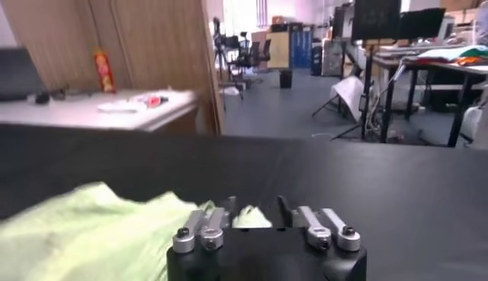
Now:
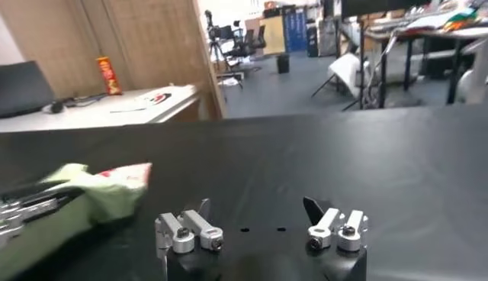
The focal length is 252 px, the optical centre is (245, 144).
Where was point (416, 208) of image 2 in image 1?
out of view
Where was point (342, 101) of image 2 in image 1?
[343, 123]
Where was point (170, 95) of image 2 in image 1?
[167, 99]
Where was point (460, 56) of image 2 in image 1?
[467, 92]
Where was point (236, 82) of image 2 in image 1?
[237, 92]
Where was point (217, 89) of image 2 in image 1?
[217, 98]
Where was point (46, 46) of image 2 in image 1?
[42, 33]
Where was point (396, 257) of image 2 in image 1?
out of view
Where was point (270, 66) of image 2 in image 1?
[272, 80]
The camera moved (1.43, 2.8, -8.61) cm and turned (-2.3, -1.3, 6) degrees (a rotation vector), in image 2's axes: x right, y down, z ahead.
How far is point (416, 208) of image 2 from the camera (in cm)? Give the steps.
Match in image 1: out of view, so can't triangulate
Depth ≈ 29.2 cm
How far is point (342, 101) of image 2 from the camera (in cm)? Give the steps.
Match in image 1: (343, 123)
Lens distortion: small
With the camera's turn undone = (343, 123) rotated by (2.3, 1.3, -6) degrees = (347, 102)
Shift in x = 347 - 342 = 5 px, too small to triangulate
Depth ≈ 299.7 cm
